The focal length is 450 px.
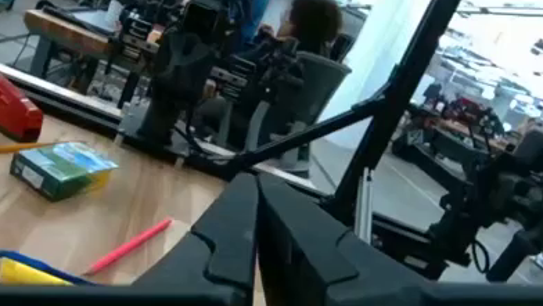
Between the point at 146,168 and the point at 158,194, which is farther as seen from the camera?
the point at 146,168

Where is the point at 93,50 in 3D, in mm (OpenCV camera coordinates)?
(-686, -394, 1638)

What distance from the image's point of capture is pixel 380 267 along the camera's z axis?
6.5cm

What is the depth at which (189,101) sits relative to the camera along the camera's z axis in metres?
0.738

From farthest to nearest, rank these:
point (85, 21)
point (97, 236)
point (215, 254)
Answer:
point (85, 21) > point (97, 236) > point (215, 254)

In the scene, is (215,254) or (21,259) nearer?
(215,254)

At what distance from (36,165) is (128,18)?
129.2cm

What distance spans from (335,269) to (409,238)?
86.7 centimetres

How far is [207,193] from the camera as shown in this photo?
700 millimetres

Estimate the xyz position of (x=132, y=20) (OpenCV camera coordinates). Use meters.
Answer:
(-0.532, -0.507, 1.631)

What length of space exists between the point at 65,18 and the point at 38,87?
3.823 ft

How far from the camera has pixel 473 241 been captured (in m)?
0.930

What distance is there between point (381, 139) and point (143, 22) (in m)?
1.185

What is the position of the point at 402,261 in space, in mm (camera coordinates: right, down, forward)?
(241, 200, 889)

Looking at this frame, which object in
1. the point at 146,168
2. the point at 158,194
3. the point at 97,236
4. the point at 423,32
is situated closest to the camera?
the point at 97,236

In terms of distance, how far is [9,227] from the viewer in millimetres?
407

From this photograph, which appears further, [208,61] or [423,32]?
[423,32]

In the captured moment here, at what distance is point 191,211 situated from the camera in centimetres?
62.0

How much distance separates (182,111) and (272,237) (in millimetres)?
695

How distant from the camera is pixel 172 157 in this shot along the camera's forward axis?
2.447ft

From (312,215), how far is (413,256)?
87.1 centimetres

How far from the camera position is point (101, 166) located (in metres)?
0.557

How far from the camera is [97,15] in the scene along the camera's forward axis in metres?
2.026
